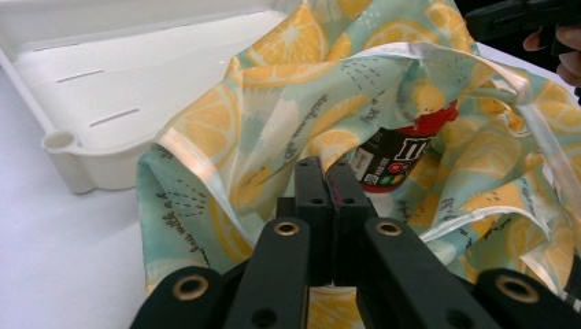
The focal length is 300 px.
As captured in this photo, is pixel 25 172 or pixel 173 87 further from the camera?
pixel 173 87

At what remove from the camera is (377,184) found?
204mm

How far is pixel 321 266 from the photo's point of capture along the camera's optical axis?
0.273 feet

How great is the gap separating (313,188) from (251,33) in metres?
0.319

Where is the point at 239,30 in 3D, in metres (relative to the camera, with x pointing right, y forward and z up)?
(-0.062, 0.355, 0.160)

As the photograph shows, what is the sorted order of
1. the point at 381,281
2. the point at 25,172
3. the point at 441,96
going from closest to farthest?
the point at 381,281 < the point at 441,96 < the point at 25,172

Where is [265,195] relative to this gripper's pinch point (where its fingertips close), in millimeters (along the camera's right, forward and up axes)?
(-21, 15, -6)

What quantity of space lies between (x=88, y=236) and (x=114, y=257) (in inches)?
0.79

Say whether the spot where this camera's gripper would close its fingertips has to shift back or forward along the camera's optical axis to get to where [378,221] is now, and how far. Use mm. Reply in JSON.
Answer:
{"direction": "back", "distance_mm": 39}

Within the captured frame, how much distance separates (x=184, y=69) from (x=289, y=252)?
10.32 inches

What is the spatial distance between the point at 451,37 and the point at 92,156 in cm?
19.5

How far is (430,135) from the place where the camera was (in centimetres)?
17.6

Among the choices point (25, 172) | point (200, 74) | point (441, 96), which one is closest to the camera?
point (441, 96)

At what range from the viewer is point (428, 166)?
0.730 feet

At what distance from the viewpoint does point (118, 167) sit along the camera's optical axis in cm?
16.5

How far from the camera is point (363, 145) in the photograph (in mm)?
188

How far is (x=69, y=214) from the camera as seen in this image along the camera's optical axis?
0.166m

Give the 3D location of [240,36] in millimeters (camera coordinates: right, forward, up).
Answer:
(-58, 346, 150)

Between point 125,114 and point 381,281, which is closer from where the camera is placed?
point 381,281

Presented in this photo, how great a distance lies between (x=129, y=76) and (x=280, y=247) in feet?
0.841

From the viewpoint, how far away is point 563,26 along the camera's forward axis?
0.230 m

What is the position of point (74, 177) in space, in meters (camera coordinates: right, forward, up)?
(-0.121, 0.165, -0.007)

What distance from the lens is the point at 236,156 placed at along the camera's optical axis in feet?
0.366

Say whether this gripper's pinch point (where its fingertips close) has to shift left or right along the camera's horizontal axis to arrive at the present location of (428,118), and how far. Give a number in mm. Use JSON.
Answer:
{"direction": "right", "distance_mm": 67}

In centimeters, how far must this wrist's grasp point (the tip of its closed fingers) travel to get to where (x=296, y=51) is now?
8.3

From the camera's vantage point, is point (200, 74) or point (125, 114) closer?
point (125, 114)

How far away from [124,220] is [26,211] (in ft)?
0.168
